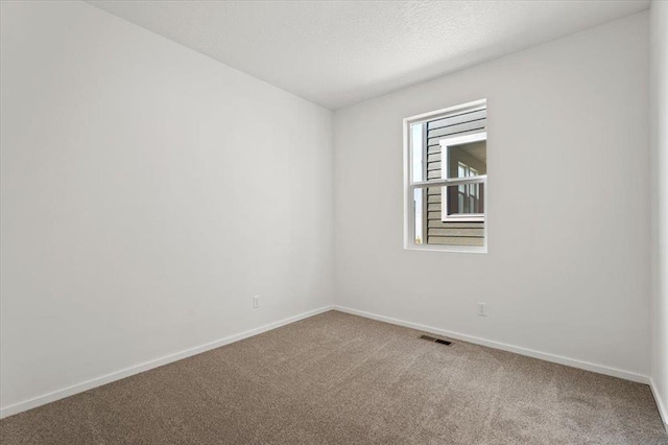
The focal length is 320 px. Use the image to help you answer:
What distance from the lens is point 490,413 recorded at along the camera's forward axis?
1.95m

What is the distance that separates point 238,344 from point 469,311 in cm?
228

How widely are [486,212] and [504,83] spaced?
1198 mm

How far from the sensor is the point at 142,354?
2547 mm

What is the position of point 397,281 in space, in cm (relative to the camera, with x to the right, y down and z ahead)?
(74, 69, 373)

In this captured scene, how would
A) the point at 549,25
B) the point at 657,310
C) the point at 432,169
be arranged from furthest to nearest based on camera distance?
the point at 432,169
the point at 549,25
the point at 657,310

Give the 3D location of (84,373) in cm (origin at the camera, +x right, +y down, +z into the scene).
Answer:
(-176, 106, 225)

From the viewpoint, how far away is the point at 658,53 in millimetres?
1987

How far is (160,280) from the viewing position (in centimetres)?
266

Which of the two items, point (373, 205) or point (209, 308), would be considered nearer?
point (209, 308)

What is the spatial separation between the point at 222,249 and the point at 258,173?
2.93 feet

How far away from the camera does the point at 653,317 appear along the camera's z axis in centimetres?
219

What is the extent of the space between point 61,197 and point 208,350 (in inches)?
67.2

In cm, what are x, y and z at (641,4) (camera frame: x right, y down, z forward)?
(217, -153, 225)

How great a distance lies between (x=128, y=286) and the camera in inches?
97.5

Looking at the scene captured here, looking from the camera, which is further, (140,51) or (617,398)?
(140,51)

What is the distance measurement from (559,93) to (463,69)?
36.0 inches

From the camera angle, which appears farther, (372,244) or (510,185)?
(372,244)

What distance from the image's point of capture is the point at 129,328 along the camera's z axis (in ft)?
8.13

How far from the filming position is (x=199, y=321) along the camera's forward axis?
9.60 ft

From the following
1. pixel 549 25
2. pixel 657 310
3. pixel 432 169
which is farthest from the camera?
pixel 432 169

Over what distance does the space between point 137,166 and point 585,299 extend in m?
3.70

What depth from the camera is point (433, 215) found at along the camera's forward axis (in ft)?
12.1
